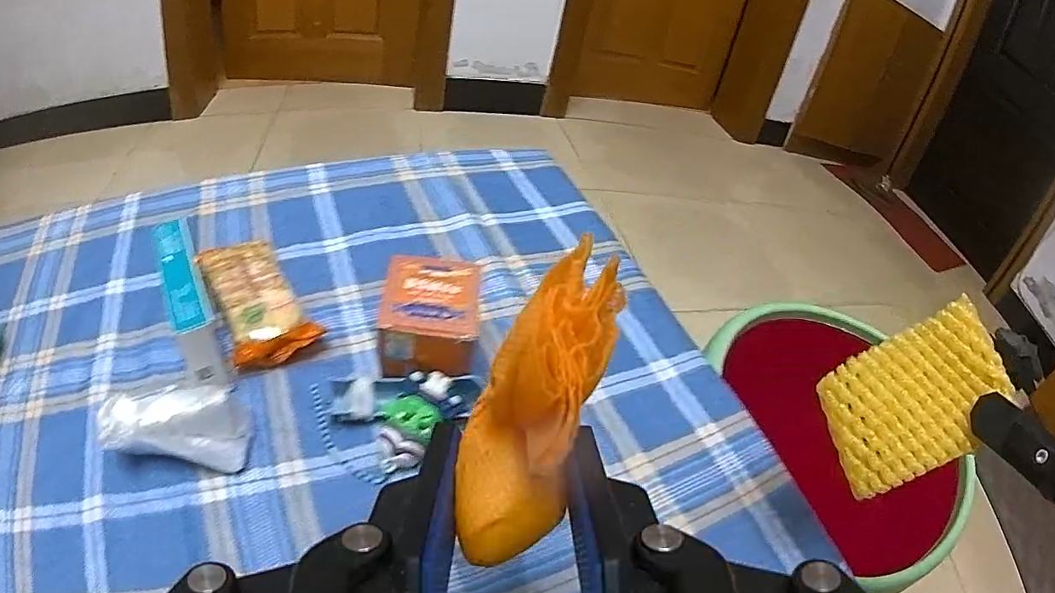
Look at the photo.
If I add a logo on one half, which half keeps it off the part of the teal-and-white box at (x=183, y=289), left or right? right
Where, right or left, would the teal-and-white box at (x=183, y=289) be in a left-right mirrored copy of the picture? right
